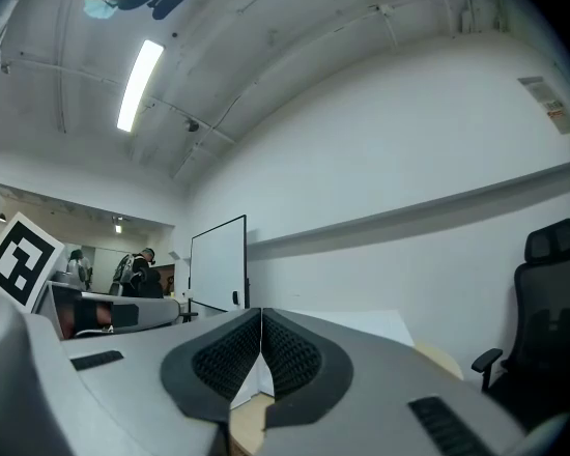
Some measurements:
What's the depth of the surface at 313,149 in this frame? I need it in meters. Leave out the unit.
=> 1.257
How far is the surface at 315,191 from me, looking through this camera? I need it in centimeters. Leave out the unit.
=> 117.4
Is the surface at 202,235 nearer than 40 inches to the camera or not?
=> No
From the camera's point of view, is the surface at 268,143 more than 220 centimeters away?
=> No
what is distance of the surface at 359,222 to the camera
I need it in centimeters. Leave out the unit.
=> 101.1
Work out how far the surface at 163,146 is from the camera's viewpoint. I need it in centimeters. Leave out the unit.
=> 194.4
